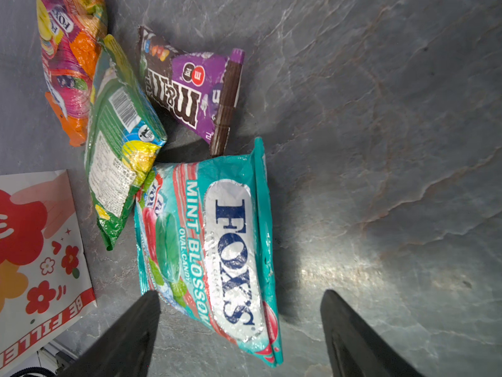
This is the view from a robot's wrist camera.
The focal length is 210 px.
(1) is the purple packet near x=189, y=81 close enough for the fingertips if they can only reach 20 centimetres? True or false?
Solution: True.
(2) In this shot, which object is farther from the gripper's fingertips, the green packet near x=126, y=132 or the teal packet near x=203, y=212?
Solution: green packet
